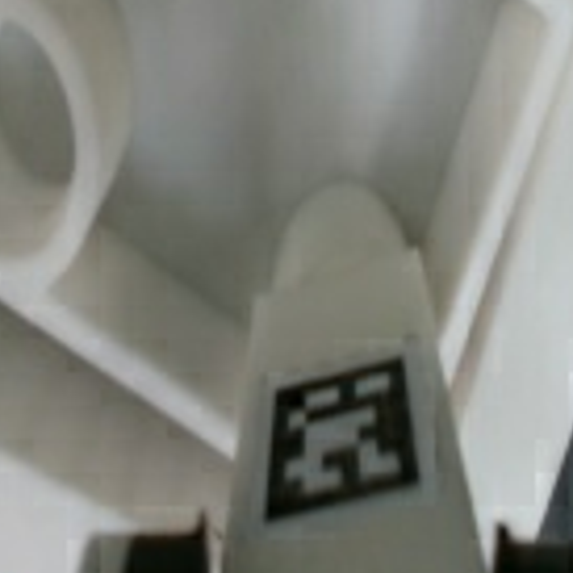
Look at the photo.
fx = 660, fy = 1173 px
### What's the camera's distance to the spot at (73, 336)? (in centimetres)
~13.6 centimetres

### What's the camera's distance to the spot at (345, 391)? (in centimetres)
~9.2 centimetres

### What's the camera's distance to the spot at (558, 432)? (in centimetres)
~12.9 centimetres

